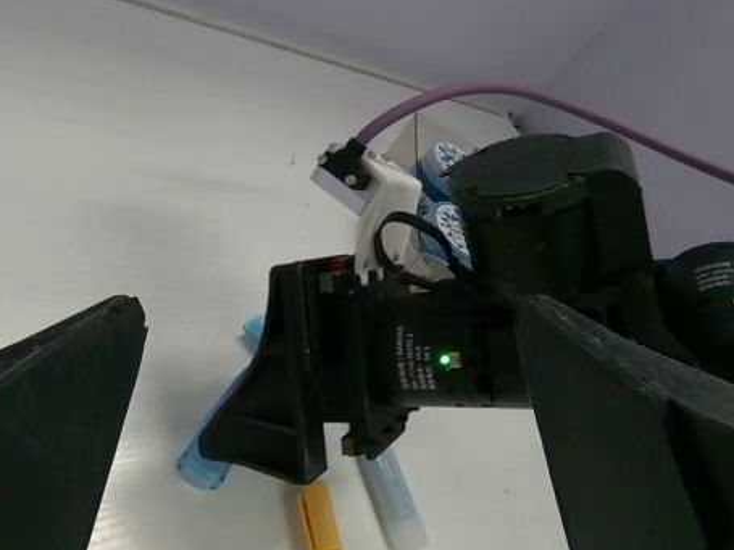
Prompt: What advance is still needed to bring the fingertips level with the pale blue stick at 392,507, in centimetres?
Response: 3.2 cm

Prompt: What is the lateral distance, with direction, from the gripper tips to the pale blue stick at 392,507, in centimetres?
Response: 3.0 cm right

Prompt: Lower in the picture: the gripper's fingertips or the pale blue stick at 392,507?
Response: The pale blue stick at 392,507

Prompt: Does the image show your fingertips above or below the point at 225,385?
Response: Above

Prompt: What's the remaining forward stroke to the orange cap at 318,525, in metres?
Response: 0.012 m

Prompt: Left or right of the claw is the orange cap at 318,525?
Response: Left

